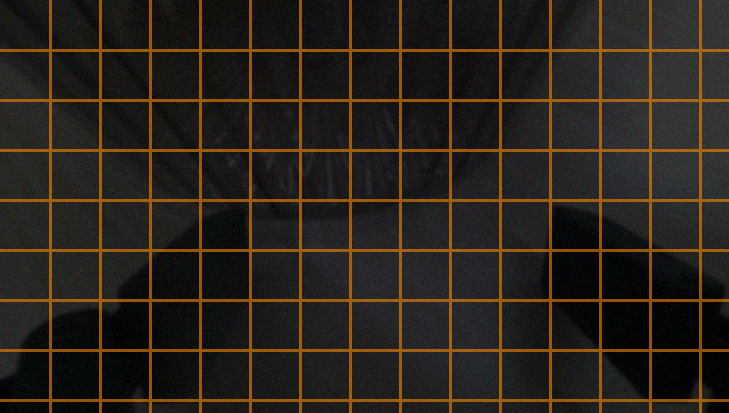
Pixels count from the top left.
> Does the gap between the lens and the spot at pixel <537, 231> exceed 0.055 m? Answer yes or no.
Yes
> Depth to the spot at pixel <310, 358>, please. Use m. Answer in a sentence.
The camera sees the spot at pixel <310, 358> at a depth of 0.093 m.
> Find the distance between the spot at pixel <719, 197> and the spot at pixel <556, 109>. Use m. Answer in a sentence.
distance from the spot at pixel <719, 197> to the spot at pixel <556, 109> is roughly 0.055 m
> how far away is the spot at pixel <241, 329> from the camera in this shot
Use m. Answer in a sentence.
Looking through the camera, the spot at pixel <241, 329> is about 0.097 m away.
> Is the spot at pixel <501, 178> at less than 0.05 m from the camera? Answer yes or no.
No
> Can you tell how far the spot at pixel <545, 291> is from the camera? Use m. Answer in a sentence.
In this image, the depth of the spot at pixel <545, 291> is roughly 0.099 m.
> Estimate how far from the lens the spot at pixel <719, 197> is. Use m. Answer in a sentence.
The spot at pixel <719, 197> has a depth from the camera of 0.114 m.
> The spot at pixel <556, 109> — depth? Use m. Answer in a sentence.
The spot at pixel <556, 109> appears at a camera distance of 0.132 m.
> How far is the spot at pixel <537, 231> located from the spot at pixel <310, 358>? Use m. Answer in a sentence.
The actual distance between the spot at pixel <537, 231> and the spot at pixel <310, 358> is close to 0.073 m.
